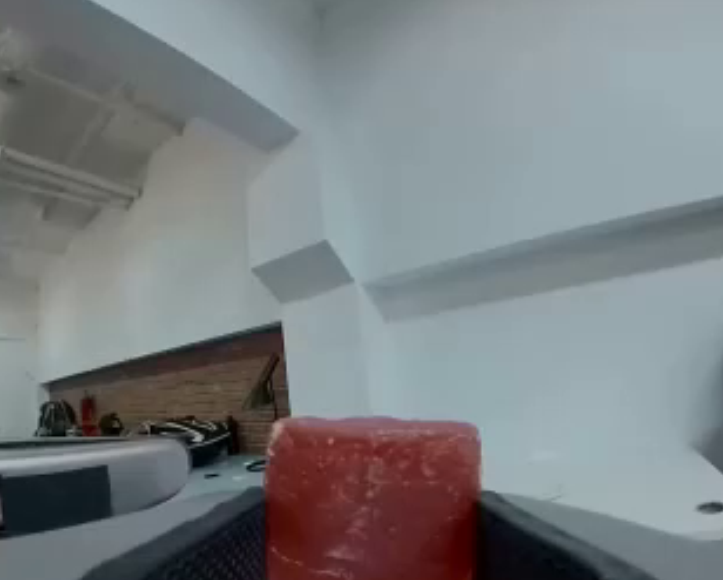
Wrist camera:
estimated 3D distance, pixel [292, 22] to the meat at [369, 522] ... 203.0 centimeters
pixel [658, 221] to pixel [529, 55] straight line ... 74.5 centimeters
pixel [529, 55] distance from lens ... 109.4 centimeters
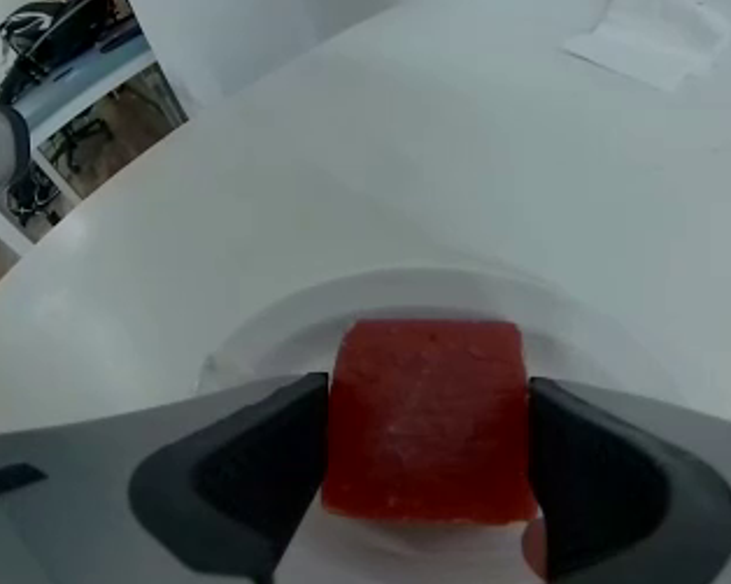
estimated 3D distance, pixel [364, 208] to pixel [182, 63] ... 59.8 centimeters
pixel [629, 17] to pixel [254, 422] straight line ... 37.6 centimeters
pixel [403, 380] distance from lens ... 9.9 centimeters
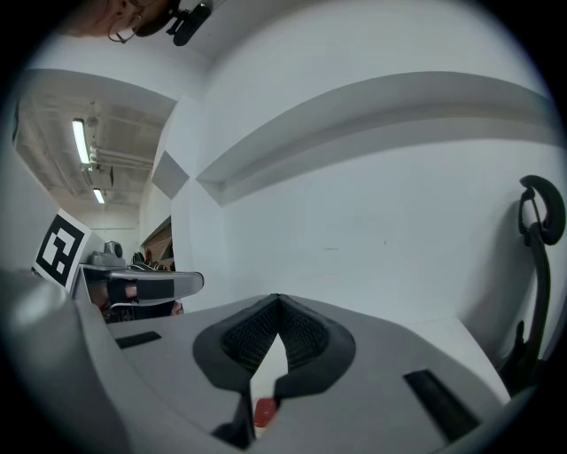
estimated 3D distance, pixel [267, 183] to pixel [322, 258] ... 37.5 centimeters
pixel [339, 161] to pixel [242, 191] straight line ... 45.5 centimeters
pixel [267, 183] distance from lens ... 55.1 centimeters
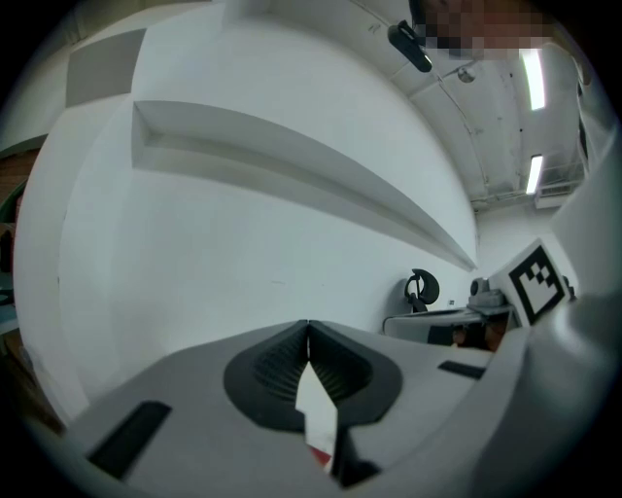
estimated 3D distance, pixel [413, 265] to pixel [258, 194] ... 98.5 centimeters
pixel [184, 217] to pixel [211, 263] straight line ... 15.7 centimeters
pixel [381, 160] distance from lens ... 50.7 centimeters
